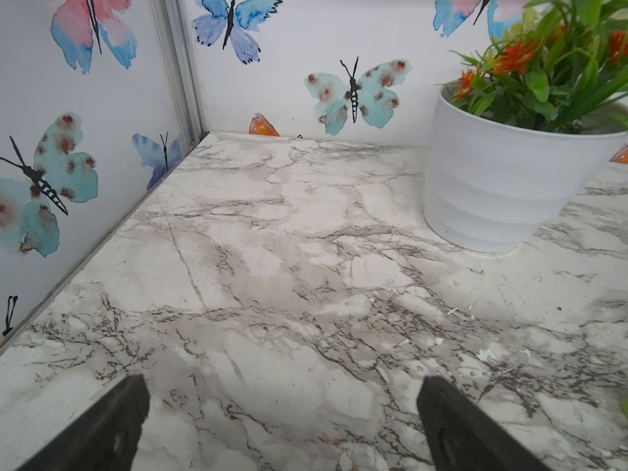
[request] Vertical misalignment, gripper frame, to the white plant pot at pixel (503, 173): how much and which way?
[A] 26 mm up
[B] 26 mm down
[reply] [A]
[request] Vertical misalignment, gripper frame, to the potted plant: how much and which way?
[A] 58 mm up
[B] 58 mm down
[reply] [A]
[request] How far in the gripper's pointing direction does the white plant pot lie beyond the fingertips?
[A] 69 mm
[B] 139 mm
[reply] [B]
